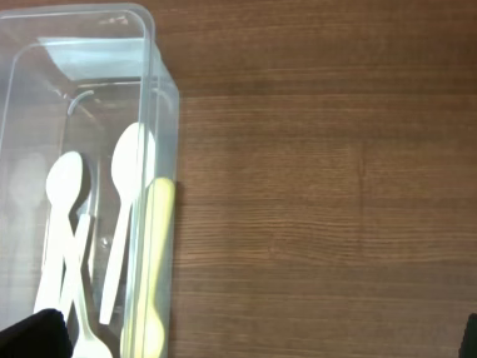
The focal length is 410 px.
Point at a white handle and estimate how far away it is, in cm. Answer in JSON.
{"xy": [105, 321], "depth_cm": 33.2}
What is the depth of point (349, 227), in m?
0.334
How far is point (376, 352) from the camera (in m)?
0.312
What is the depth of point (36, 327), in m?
0.083
